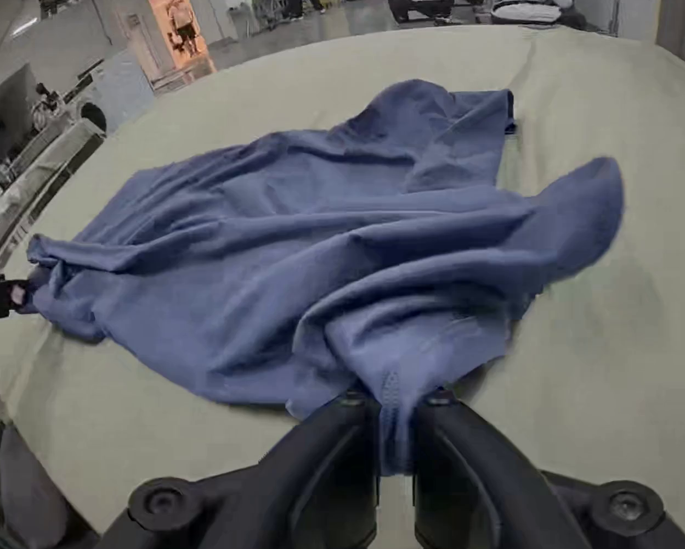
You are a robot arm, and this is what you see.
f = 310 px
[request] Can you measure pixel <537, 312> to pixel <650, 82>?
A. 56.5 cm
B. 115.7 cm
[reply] A.
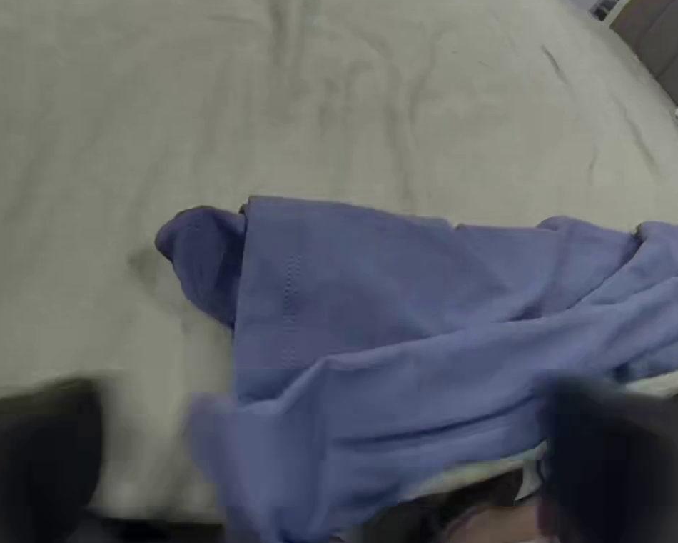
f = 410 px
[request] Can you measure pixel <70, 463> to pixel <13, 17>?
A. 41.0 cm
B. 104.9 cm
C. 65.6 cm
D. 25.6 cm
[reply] D.
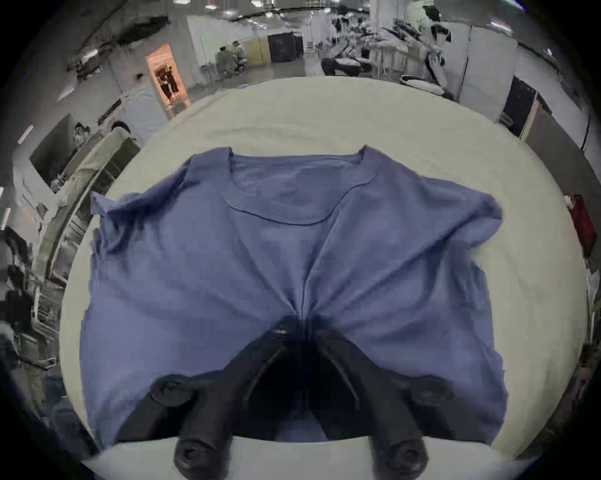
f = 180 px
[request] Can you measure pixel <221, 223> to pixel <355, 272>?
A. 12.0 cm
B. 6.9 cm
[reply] A.
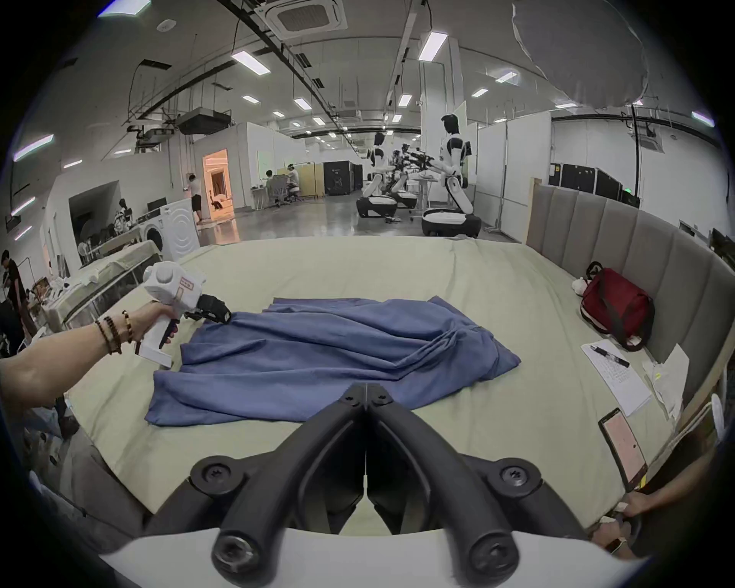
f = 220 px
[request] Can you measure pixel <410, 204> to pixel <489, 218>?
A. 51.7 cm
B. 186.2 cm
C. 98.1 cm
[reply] B.
